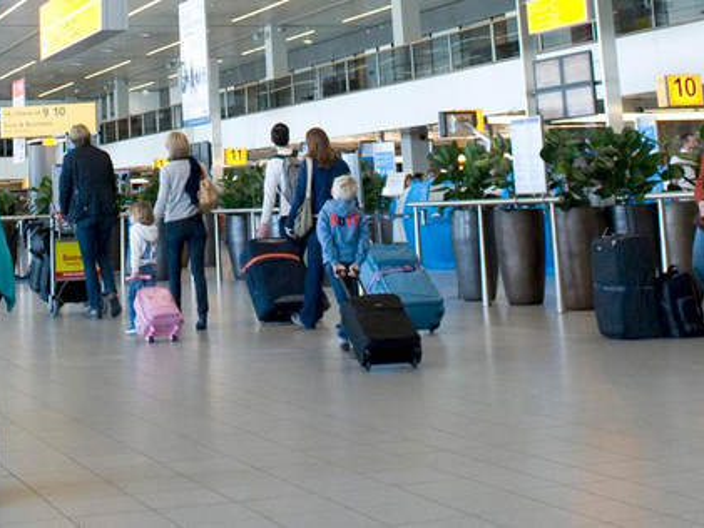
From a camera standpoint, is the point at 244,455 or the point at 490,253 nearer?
the point at 244,455

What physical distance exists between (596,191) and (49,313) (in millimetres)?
4413

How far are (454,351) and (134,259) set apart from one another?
3116 millimetres

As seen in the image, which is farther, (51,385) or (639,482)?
(51,385)

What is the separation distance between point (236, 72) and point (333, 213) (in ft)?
118

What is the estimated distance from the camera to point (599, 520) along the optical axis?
2908 mm

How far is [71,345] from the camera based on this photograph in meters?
7.66

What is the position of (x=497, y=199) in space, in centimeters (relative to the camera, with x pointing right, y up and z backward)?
(107, 48, -985)

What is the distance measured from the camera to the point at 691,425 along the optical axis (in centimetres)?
427

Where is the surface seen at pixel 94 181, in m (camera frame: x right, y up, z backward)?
(-1.73, 0.56, -8.55)

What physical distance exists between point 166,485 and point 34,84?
43.0 m

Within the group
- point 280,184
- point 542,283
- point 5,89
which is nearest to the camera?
point 280,184

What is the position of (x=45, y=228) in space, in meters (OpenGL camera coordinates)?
(-2.62, 0.31, -10.87)

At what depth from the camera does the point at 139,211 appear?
9273mm

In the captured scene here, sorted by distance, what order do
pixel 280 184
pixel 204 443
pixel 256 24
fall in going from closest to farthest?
pixel 204 443
pixel 280 184
pixel 256 24

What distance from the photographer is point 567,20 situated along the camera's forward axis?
1590 centimetres

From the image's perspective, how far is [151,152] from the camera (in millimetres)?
37781

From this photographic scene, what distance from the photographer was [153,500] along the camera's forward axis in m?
3.16

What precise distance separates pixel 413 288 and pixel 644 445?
394 centimetres

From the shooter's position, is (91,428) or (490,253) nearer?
(91,428)

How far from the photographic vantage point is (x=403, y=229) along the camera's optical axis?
1644 centimetres

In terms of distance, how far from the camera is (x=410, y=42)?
26.6m

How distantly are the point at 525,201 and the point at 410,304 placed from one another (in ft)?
7.15
